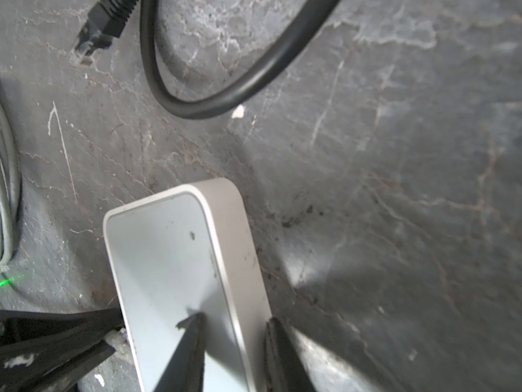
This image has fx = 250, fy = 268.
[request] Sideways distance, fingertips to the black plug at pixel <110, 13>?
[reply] Roughly 5.3 cm left.
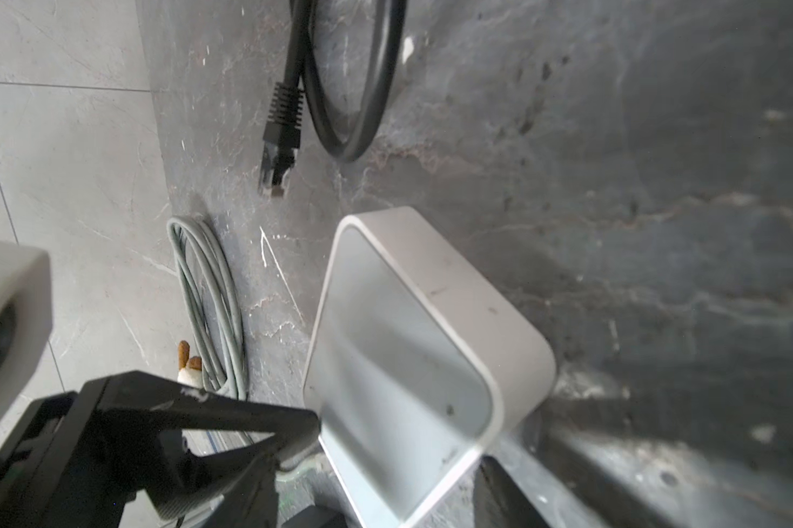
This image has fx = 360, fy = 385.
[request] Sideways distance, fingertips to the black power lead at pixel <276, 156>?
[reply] Roughly 3.9 cm left.
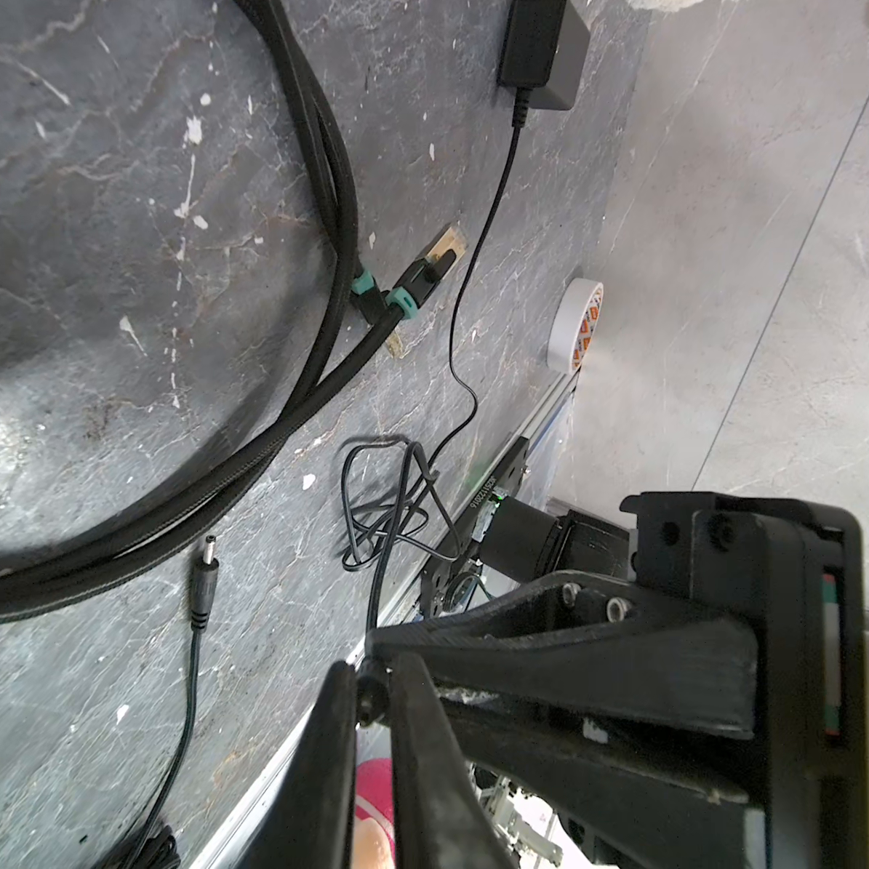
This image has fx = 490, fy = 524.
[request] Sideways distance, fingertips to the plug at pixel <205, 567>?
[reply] Roughly 5.7 cm left.
